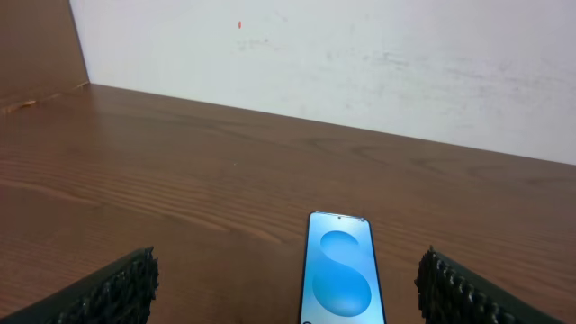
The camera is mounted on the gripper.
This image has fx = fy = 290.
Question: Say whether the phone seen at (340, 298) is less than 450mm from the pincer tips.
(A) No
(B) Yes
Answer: B

